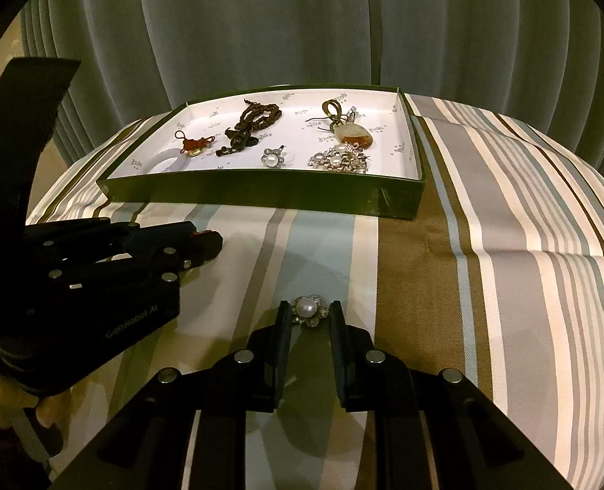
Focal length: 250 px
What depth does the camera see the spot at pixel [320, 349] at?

11.7 centimeters

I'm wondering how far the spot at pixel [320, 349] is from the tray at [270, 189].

10.9 centimeters

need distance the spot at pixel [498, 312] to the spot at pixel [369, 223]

10.4 centimeters

